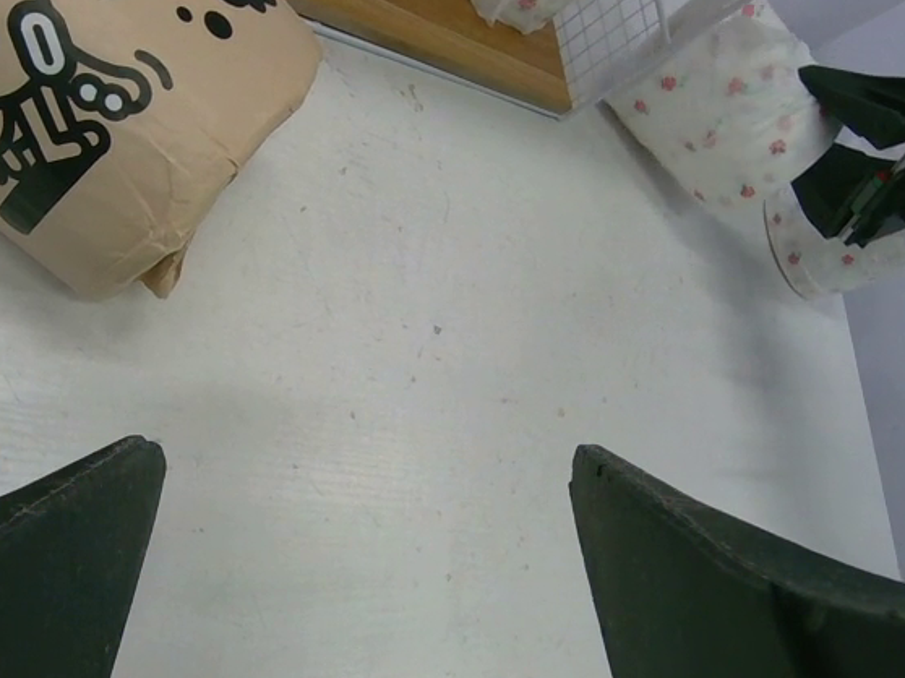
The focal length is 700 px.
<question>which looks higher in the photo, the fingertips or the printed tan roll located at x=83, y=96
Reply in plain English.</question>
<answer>The printed tan roll located at x=83, y=96 is higher in the photo.</answer>
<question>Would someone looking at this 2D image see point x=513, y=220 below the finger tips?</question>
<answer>No.</answer>
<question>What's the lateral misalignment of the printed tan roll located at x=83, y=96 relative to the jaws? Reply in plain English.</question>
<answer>That's 6.6cm left.</answer>
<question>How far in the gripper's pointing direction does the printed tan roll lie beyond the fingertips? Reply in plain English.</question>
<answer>That'd be 7.0cm.</answer>
